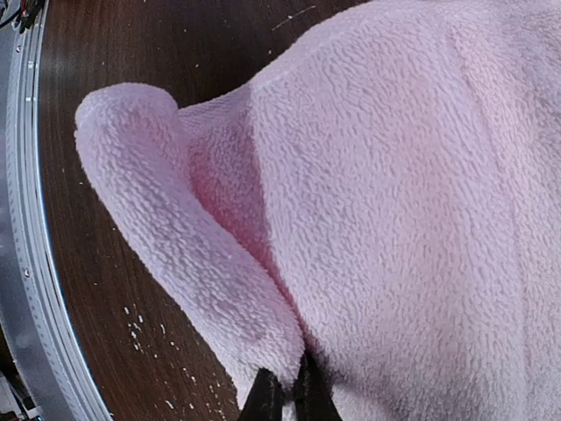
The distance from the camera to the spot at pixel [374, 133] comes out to 7.7 centimetres.
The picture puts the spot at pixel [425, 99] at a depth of 6.9 centimetres.
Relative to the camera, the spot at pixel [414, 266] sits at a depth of 7.5 centimetres.
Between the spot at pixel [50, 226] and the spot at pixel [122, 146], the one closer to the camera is the spot at pixel [122, 146].
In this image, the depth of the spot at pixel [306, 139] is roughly 8.4 centimetres.
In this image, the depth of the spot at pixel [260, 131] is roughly 9.0 centimetres.
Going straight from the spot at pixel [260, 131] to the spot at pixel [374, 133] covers 3.4 centimetres.
